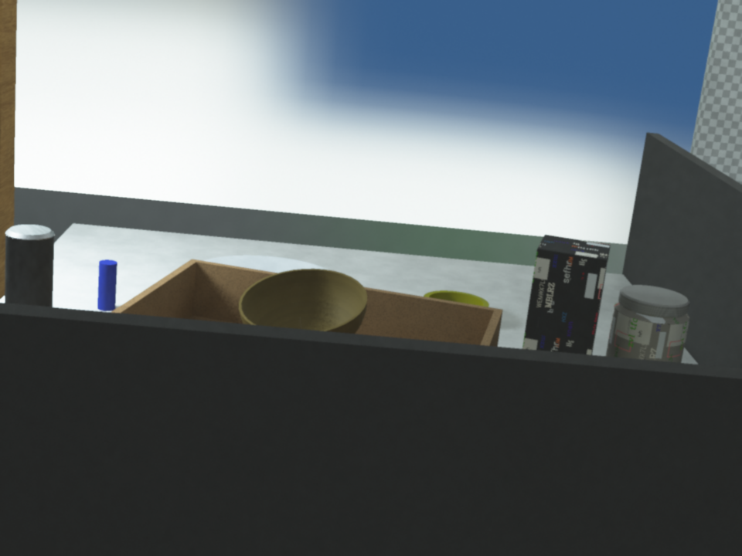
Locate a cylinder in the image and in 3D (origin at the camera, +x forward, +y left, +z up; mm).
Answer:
[107,285], at (1442, 334, -9)

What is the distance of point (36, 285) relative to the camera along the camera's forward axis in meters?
1.28

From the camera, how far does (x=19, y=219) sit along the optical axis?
515.1cm

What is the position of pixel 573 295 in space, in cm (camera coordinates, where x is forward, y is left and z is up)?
(121.7, -21.6, -1.9)

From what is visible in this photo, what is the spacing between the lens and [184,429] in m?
0.71

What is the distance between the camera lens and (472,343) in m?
1.39

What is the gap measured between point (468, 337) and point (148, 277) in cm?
48.9

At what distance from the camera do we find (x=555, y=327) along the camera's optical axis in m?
1.23

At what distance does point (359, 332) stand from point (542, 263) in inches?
11.55

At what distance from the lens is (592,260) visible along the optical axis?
3.946 feet

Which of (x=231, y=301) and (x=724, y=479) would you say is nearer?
(x=724, y=479)

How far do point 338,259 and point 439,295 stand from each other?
0.838 feet

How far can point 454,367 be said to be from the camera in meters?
0.70

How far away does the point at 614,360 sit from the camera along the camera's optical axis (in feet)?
2.34

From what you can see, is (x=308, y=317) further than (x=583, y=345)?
Yes

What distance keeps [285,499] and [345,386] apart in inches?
3.37

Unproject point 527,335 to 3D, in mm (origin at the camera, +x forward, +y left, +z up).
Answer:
(1241, -171, -63)

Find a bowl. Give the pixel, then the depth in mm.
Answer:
(305,301), 1359 mm

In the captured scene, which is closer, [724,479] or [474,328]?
[724,479]
